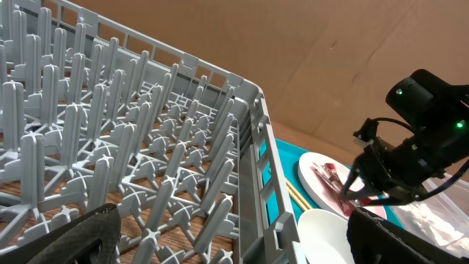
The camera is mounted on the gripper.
Q: What vertical offset, in the gripper frame, lies between the white bowl at 321,224 and the gripper's approach axis, in centimeters? Format: JSON Count down as positive.
A: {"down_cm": 19}
Q: How far should the end effector advance along its axis to be level with the white bowl at 321,224, in centimeters? Format: JSON
A: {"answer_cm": 17}
Q: The white bowl at 321,224 is to the right of the end effector, true? Format: JSON
A: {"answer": true}
